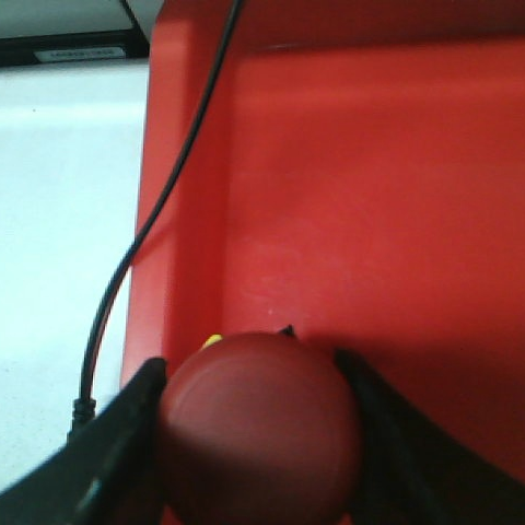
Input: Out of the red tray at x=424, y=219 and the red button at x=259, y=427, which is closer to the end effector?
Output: The red button.
